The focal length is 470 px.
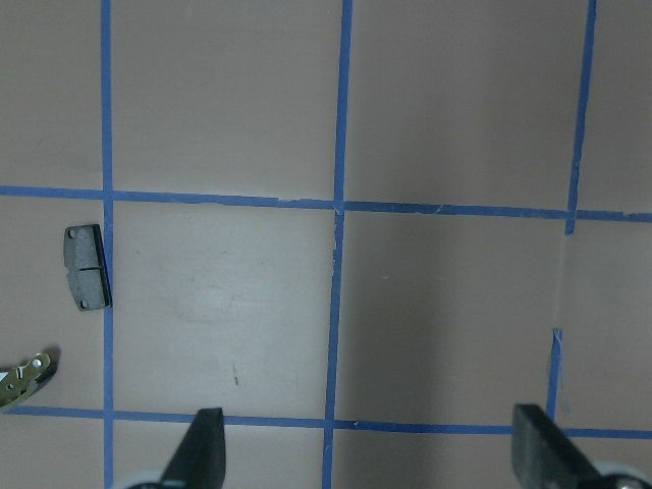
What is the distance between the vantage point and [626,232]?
1.627 feet

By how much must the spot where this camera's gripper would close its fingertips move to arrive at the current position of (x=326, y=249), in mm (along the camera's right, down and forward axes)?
(-16, -53, 335)

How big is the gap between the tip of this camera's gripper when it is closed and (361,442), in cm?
39.3

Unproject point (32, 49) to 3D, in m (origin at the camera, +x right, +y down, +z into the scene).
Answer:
(-0.300, -0.195, 0.471)

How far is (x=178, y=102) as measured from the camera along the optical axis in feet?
1.567

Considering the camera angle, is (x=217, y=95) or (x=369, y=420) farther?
(x=369, y=420)

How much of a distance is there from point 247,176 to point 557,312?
1.180 feet

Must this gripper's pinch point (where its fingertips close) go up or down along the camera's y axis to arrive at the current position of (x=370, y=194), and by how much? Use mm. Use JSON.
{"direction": "up", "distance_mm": 110}

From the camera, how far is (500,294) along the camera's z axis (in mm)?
502

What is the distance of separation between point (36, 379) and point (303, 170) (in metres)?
0.349

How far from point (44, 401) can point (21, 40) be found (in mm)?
379

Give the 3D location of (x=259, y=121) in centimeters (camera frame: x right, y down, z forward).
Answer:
(-7.3, -12.4, 48.0)

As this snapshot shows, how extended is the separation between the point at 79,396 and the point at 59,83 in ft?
1.086

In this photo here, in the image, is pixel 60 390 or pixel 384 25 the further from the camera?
pixel 60 390

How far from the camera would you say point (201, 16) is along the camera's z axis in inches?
18.45

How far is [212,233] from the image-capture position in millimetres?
492

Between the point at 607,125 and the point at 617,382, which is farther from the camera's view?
the point at 617,382

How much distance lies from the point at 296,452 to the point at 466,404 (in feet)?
0.634

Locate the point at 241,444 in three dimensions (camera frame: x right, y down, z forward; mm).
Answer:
(-97, 221, 518)

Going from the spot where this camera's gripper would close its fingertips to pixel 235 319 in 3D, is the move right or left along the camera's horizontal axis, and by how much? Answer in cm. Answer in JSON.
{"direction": "left", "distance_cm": 11.3}

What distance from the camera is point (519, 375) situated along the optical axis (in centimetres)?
51.2

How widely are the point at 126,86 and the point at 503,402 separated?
0.519m

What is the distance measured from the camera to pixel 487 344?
508 mm

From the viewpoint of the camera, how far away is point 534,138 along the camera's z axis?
19.06 inches

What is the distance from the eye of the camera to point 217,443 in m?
0.137
